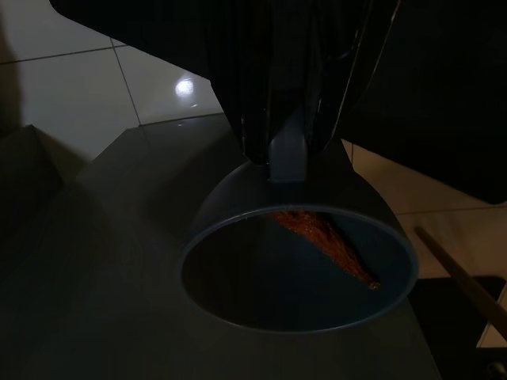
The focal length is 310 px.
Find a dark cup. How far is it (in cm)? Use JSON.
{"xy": [250, 272], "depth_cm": 16.8}
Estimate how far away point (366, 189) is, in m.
0.097
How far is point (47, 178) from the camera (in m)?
0.865
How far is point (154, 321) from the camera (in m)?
0.288
